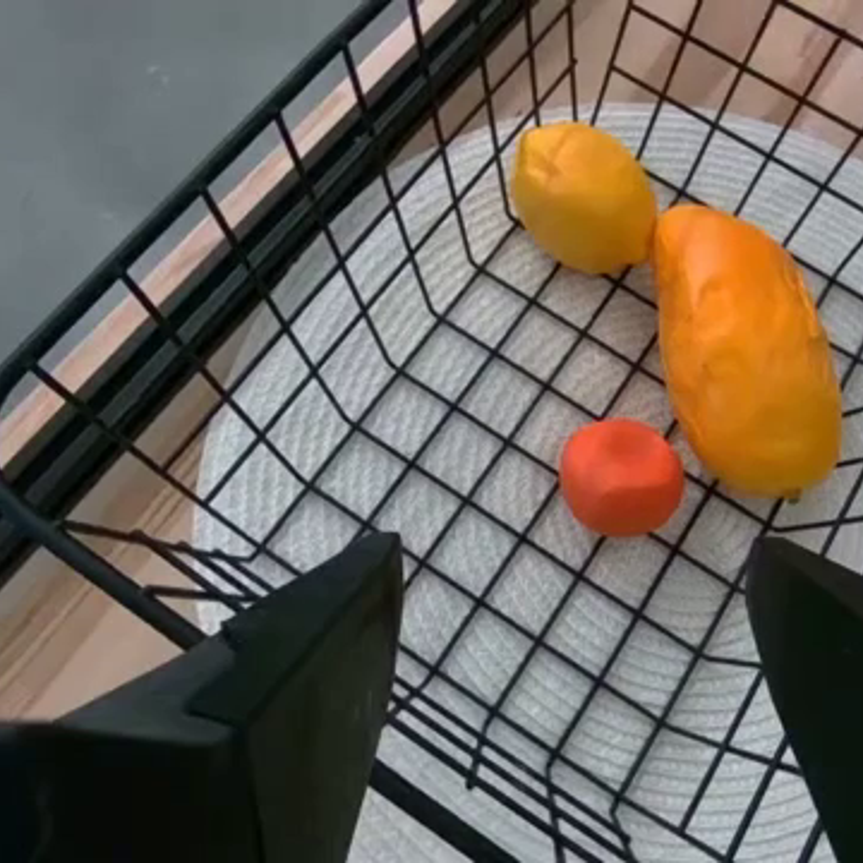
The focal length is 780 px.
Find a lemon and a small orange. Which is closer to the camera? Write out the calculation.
Lemon: at (581, 197), depth ≈ 29.8 cm
Small orange: at (617, 475), depth ≈ 26.4 cm
Depths: 26.4 < 29.8
Closer to the camera: small orange
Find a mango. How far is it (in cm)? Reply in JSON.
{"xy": [744, 348], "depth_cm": 26.1}
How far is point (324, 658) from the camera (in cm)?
7.3
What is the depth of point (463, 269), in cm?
32.9
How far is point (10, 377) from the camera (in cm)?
16.3
